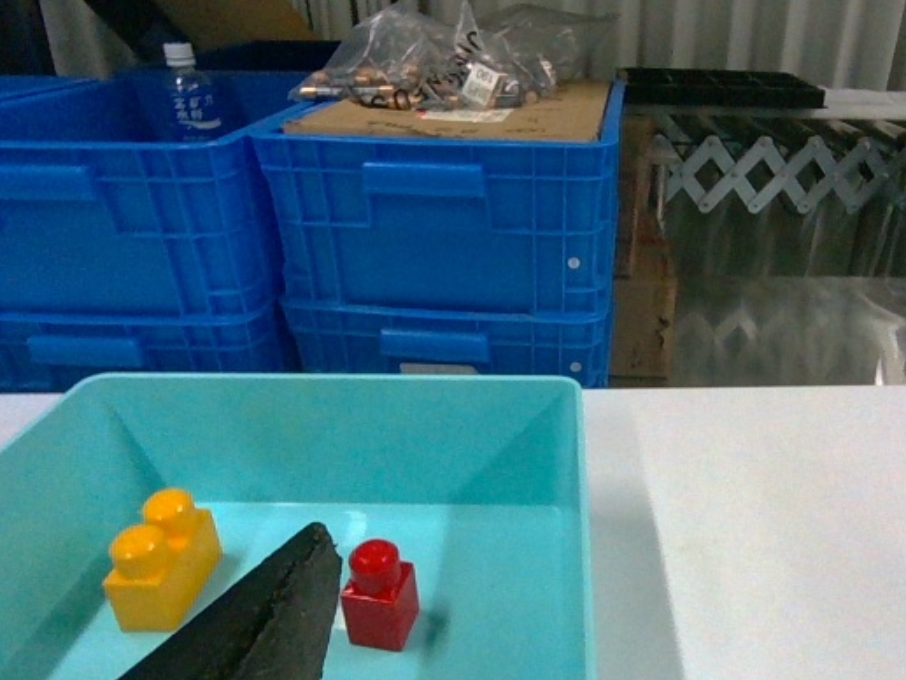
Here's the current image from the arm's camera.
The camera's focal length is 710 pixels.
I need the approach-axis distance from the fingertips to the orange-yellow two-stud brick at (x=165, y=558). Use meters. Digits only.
0.194
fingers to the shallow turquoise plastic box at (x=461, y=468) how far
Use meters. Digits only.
0.383
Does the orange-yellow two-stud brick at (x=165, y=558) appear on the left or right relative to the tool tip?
left
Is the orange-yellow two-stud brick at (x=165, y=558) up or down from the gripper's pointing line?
down
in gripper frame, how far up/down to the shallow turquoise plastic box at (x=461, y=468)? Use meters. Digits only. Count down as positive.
0.229
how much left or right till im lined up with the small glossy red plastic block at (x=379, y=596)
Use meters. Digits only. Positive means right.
-0.105
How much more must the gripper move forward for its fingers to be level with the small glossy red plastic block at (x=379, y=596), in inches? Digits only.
7.0
